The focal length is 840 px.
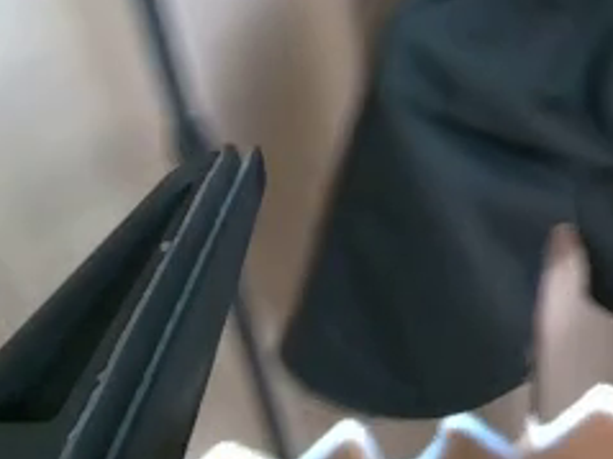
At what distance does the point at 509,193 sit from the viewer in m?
0.510

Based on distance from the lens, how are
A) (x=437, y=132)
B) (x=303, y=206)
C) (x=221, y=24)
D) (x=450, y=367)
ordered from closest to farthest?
(x=437, y=132), (x=450, y=367), (x=221, y=24), (x=303, y=206)

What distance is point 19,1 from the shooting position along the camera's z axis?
867 mm

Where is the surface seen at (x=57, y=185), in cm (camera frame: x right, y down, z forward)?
(-27.4, -5.2, 104.5)

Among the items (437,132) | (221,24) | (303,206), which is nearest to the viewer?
(437,132)

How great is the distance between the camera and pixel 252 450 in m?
1.405

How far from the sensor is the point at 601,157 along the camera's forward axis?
507 mm

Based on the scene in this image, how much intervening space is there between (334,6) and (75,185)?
404 mm

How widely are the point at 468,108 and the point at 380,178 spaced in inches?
2.49

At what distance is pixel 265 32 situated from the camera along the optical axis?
852 mm

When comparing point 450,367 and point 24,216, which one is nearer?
point 450,367

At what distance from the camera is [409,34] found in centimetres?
41.8

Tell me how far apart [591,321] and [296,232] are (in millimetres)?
446

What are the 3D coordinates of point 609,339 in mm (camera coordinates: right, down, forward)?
(457, 169, 1230)

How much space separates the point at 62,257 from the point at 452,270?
2.312 ft

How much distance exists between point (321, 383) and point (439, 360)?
0.293ft

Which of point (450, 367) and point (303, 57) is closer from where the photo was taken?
point (450, 367)

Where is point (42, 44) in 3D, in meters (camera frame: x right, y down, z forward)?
(-0.253, -0.184, 0.904)

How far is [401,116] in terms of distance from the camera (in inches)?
17.36

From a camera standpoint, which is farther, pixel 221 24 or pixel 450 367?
pixel 221 24

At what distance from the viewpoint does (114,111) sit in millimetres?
960

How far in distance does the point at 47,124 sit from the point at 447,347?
55.7 centimetres

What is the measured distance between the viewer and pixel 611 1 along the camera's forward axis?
0.473 m
